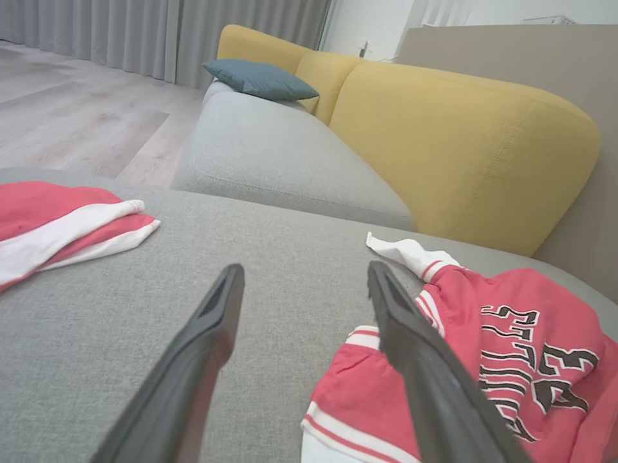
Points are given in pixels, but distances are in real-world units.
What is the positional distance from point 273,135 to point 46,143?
3.508ft

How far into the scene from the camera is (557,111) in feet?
2.106

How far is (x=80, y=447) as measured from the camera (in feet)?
0.490

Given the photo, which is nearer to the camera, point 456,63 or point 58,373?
point 58,373

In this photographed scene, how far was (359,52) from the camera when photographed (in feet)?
7.537

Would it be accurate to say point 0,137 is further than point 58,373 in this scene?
Yes

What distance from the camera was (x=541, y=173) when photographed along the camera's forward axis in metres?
0.679

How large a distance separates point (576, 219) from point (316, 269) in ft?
2.543

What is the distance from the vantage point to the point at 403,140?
3.140 feet

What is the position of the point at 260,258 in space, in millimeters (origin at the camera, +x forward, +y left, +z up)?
(328, 51, -28)

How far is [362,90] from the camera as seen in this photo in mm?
1333

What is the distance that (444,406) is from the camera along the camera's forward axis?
5.8 centimetres

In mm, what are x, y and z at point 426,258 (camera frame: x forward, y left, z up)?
(376, -140, -33)

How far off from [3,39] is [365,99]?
12.386 feet

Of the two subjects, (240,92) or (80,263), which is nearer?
(80,263)

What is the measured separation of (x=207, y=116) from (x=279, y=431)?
990mm

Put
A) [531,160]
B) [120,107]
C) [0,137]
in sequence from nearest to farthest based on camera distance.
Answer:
[531,160]
[0,137]
[120,107]

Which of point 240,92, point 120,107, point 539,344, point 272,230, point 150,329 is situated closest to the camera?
point 150,329

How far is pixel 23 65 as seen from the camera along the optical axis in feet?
7.413

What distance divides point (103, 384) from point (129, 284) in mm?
87

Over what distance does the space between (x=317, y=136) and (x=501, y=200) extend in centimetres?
61.5

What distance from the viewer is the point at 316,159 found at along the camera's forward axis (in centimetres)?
80.0

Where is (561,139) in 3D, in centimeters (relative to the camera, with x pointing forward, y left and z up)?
(65.3, -52.6, 19.2)
